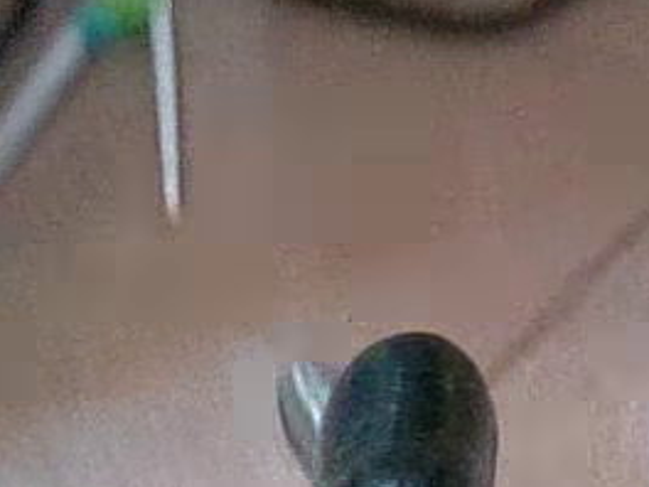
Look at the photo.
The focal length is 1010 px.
Query: Pixel column 148, row 33 from pixel column 151, row 397, distance? In cm, please.
Result: Around 15.9 cm
Query: Pixel column 574, row 252 from pixel column 185, row 389, distance? In cm, please.
Result: Around 9.0 cm
Query: Pixel column 372, row 421 from pixel column 281, row 60, distance? In cm, please.
Result: Around 23.9 cm
Query: Depth to pixel column 185, row 389, please. In cm, please.
Result: Around 20.5 cm
Query: Tell me how far into the scene pixel column 372, row 421 sits, measured from the camera. In cm, please.
Result: Around 8.6 cm
Query: Please tell me the depth of pixel column 635, row 8 as seen from the camera. In cm, please.
Result: Around 31.8 cm
Query: is pixel column 281, row 60 nearer to camera compared to pixel column 574, row 252
Result: No
Query: How far off is pixel column 148, row 33 from whoever took this picture? In cm, please.
Result: Around 33.1 cm
